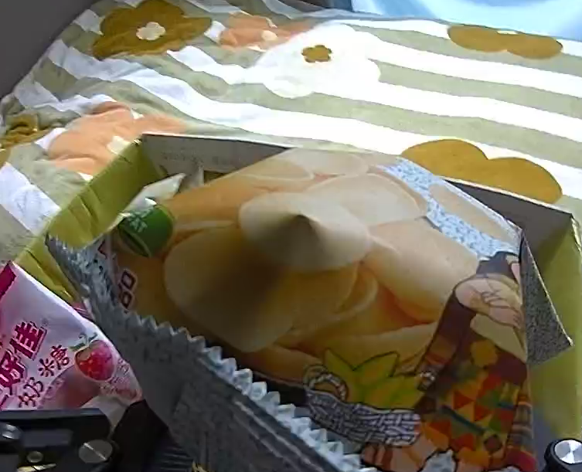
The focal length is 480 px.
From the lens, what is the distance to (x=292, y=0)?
1284mm

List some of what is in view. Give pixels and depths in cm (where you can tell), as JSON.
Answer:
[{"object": "silver chip bag", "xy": [328, 328], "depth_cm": 7.8}, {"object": "striped flower quilt", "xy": [483, 110], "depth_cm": 76.4}, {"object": "box", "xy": [568, 328]}]

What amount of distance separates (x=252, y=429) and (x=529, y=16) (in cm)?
139.6

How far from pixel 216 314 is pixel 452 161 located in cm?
67.7

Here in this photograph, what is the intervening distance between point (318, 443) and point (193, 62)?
106.6 centimetres

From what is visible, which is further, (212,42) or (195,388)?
(212,42)

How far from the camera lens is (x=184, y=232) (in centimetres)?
8.6

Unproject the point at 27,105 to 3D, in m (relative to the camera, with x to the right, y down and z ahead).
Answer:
(-0.620, -0.301, 0.955)

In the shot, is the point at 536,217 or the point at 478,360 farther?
the point at 536,217

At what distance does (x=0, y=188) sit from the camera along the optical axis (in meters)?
0.726

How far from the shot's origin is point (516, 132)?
2.338ft

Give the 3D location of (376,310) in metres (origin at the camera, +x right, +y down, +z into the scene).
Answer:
(0.014, 0.012, 0.077)

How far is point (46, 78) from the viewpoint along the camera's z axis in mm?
999

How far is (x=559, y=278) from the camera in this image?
0.200 meters

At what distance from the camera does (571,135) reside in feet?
2.246

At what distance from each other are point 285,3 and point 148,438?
4.471 feet

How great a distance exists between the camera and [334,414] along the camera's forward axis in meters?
0.075
